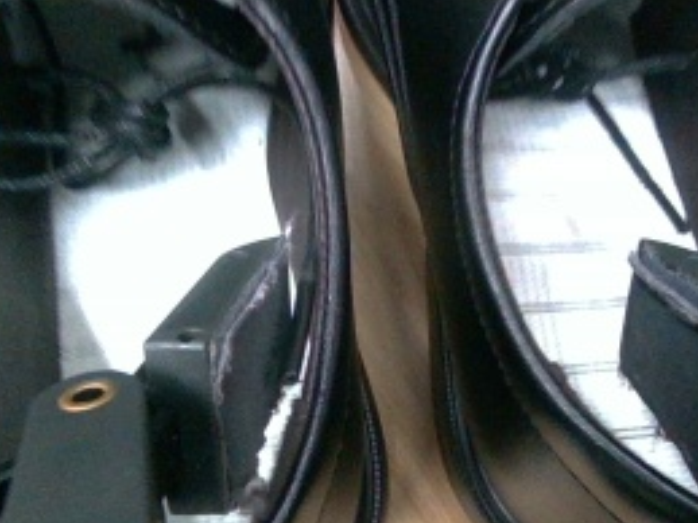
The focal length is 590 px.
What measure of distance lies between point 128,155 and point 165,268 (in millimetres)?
38

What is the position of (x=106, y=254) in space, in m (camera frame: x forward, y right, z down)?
(0.178, -0.070, -0.002)

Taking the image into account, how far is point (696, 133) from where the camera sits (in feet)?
0.546

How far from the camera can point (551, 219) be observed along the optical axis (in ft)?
0.575

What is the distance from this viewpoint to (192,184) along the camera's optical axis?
0.182m

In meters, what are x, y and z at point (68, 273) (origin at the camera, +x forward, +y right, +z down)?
(0.177, -0.081, 0.003)

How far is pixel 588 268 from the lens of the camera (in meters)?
0.172

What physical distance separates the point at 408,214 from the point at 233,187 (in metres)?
0.054

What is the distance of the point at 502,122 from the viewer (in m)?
0.183

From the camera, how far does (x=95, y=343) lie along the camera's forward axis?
0.172 metres

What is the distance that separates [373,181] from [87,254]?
0.086 metres

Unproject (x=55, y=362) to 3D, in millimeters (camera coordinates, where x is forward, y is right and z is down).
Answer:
(171, -82, 28)

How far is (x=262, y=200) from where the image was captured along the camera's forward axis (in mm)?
180

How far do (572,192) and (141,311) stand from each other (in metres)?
0.134

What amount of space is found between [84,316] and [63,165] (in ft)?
0.152

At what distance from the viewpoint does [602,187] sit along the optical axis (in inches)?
6.98

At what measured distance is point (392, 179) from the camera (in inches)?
7.05

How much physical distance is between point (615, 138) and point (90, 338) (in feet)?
0.558
